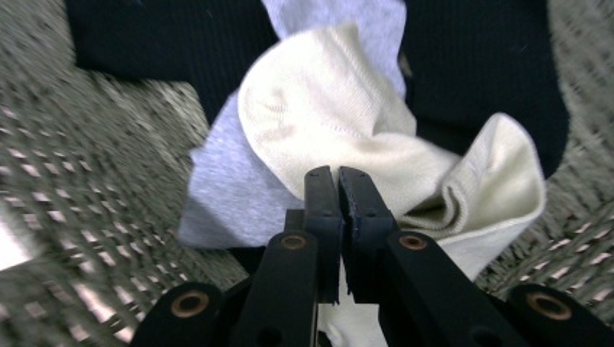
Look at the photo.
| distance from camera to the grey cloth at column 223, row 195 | 14.0 cm. |
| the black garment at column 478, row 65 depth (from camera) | 15.2 cm. |
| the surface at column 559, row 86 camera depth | 15.7 cm. |
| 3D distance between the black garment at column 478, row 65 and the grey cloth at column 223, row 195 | 13.6 cm. |
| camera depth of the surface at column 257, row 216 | 14.4 cm. |
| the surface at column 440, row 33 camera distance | 15.1 cm. |
